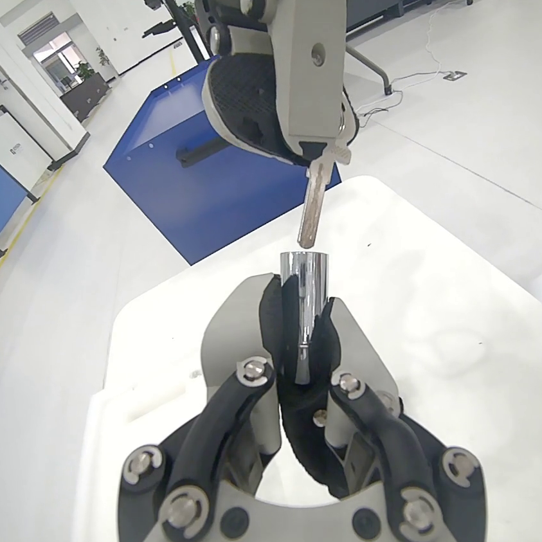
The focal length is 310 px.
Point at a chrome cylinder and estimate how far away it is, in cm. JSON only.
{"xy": [304, 271], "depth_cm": 11.9}
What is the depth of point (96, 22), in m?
5.11
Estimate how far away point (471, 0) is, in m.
3.02
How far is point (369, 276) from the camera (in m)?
0.45
